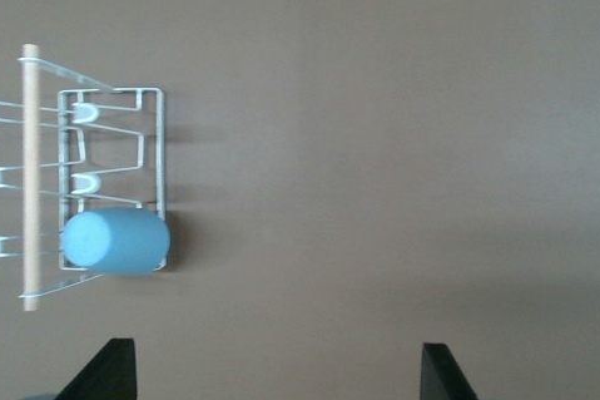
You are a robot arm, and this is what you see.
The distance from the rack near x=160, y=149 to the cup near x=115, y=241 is 179 millimeters.
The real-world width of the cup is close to 68 millimeters.
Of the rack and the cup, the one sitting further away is the rack.
